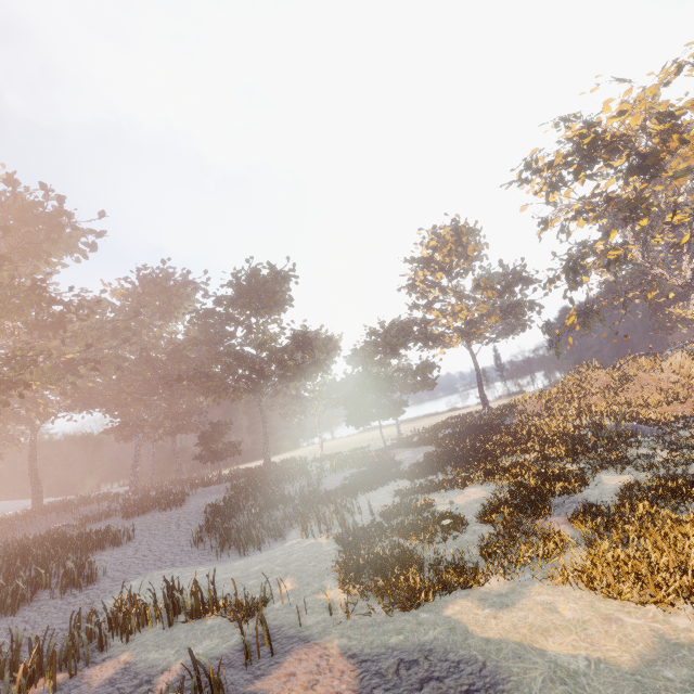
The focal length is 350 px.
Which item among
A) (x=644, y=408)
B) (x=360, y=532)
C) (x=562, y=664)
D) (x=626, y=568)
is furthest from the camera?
(x=644, y=408)

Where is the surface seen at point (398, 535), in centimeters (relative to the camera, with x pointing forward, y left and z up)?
(1373, -204, -744)

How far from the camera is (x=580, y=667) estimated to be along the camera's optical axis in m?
6.22

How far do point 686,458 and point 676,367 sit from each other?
2455 cm

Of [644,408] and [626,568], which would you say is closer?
[626,568]

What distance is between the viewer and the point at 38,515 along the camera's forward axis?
44.2 metres

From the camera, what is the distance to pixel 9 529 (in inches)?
1545

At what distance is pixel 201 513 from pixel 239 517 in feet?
25.6

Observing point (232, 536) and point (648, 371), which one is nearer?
point (232, 536)

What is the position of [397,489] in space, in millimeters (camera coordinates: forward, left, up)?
(21312, -3097, -8758)

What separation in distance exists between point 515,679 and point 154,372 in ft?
167

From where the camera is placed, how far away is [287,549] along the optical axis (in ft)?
51.8

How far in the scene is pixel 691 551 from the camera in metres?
8.81

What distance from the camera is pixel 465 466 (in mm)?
22391

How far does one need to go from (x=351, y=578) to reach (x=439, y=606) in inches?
120

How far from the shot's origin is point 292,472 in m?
33.9

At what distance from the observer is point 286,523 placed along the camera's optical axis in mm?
21078

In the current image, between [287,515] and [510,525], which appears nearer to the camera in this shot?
[510,525]

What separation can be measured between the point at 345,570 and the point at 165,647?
5.47 metres

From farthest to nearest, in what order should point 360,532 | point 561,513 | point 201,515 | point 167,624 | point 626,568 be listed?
point 201,515, point 360,532, point 561,513, point 167,624, point 626,568

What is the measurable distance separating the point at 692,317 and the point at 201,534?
7566cm

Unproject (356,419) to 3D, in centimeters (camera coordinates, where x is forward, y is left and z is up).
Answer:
(3647, -97, -758)

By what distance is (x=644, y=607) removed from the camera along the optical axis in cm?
730
